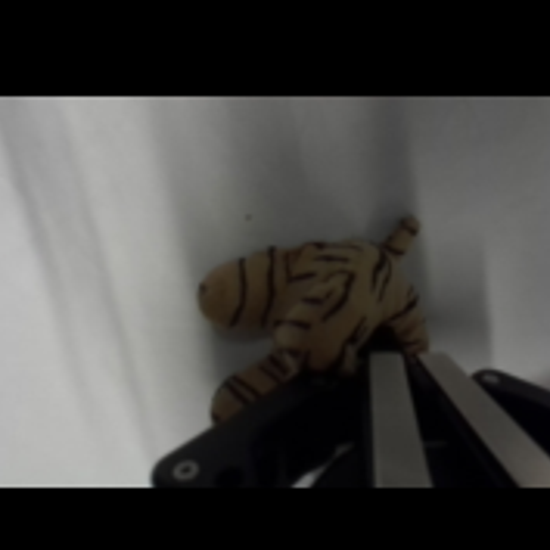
the white table located at [79, 256] depth (from camera) (mm)	178
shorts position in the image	not in frame
